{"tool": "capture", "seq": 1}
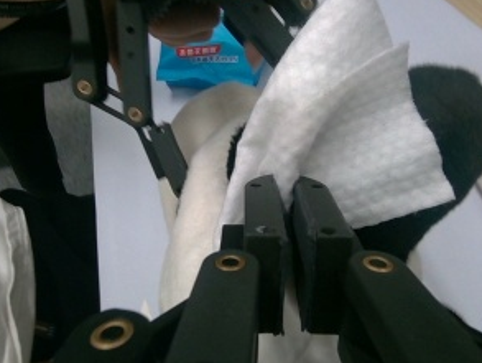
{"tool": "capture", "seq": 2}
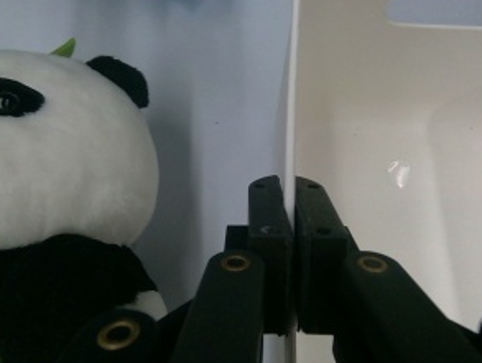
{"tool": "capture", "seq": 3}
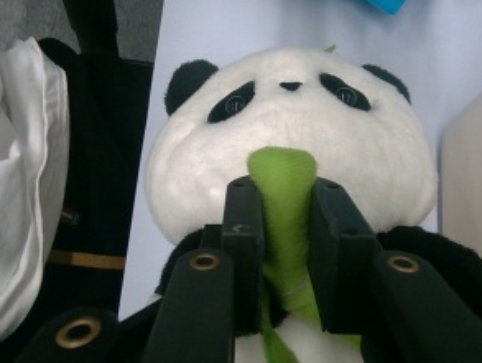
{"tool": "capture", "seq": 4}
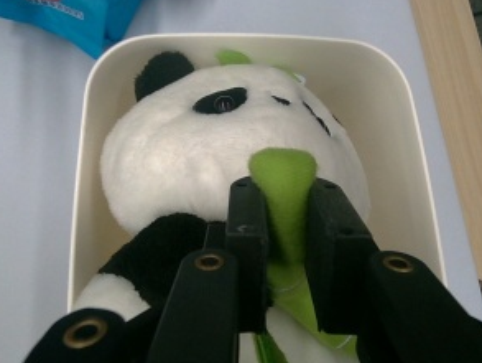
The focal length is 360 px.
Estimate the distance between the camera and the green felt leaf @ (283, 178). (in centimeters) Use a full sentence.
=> The camera sees the green felt leaf @ (283, 178) at a depth of 10.1 cm.
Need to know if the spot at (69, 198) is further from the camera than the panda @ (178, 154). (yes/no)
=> Yes
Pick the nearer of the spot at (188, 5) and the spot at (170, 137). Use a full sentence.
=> The nearer to the camera, of the spot at (188, 5) and the spot at (170, 137), is the spot at (170, 137).
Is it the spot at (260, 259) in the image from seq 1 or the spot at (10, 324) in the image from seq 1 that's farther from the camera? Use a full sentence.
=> For the spot at (260, 259) in the image from seq 1 versus the spot at (10, 324) in the image from seq 1, the deeper object is the spot at (10, 324) in the image from seq 1.
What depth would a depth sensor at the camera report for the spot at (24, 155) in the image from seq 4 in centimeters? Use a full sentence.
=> The spot at (24, 155) in the image from seq 4 lies at roughly 31.9 cm from the camera.
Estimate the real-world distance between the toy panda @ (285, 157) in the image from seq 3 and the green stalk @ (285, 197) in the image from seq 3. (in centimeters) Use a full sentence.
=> Measured in 3D, the distance from the toy panda @ (285, 157) in the image from seq 3 to the green stalk @ (285, 197) in the image from seq 3 is 1.6 cm.
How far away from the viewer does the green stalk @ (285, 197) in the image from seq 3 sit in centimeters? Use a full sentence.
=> Looking through the camera, the green stalk @ (285, 197) in the image from seq 3 is about 9.8 cm away.
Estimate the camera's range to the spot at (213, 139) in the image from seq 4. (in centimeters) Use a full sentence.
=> The spot at (213, 139) in the image from seq 4 appears at a camera distance of 13.8 cm.
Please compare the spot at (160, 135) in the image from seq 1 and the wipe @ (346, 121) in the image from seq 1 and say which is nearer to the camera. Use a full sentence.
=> Of the spot at (160, 135) in the image from seq 1 and the wipe @ (346, 121) in the image from seq 1, the one in front from the camera's view is the wipe @ (346, 121) in the image from seq 1.
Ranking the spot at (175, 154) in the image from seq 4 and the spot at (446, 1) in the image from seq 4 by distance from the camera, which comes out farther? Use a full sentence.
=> Comparing the spot at (175, 154) in the image from seq 4 with the spot at (446, 1) in the image from seq 4, the object at greater depth is the spot at (446, 1) in the image from seq 4.
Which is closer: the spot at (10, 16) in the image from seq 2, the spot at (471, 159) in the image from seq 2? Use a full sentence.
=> Between the spot at (10, 16) in the image from seq 2 and the spot at (471, 159) in the image from seq 2, the one closer to the camera is the spot at (471, 159) in the image from seq 2.
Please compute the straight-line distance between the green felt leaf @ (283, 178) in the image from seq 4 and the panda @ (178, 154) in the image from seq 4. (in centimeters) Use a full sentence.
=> The green felt leaf @ (283, 178) in the image from seq 4 and the panda @ (178, 154) in the image from seq 4 sit about 5.7 cm from each other.
